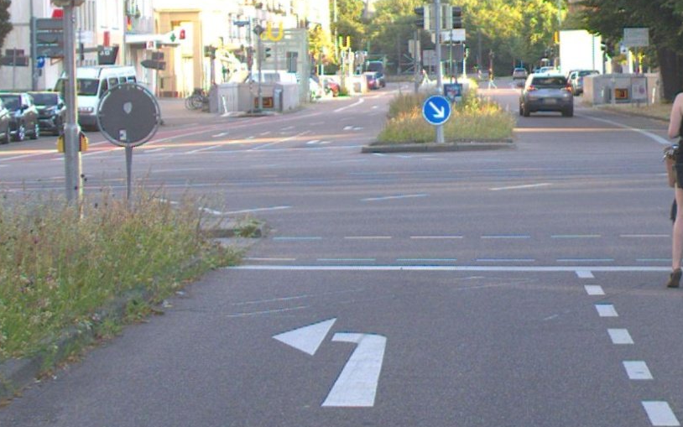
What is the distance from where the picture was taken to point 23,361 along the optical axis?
14253 mm

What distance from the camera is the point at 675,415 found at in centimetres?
1311

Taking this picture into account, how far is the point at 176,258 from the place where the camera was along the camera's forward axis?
67.1ft

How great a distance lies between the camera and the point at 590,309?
19.2 metres

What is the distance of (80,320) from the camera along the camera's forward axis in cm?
1589

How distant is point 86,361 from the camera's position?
15338 mm

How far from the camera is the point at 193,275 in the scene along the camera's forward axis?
64.2 ft

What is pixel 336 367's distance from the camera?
15.2 metres

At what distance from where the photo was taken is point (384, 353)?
16067 mm
